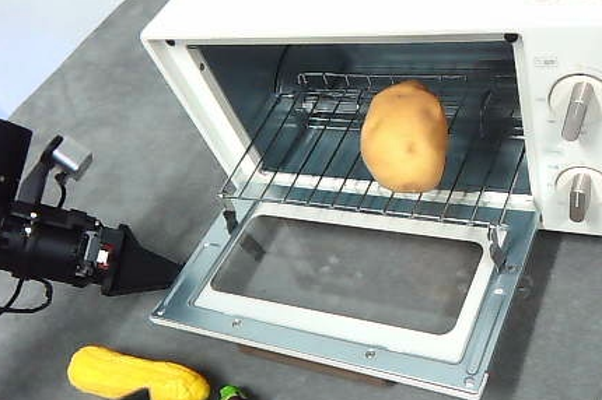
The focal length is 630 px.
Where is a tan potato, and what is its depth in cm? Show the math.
Pixel: (405, 125)
Edge pixels: (403, 81), (403, 190)
Span in pixels = 190 - 81 = 109 px
Real span ≈ 8.0 cm
Distance from the camera = focal length * real span / span in pixels = 630 * 8.0 / 109 = 46.2 cm
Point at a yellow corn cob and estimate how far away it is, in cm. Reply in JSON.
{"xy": [104, 372], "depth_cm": 51.5}
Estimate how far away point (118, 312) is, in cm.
60.3
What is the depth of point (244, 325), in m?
0.500
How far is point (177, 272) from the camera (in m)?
0.585
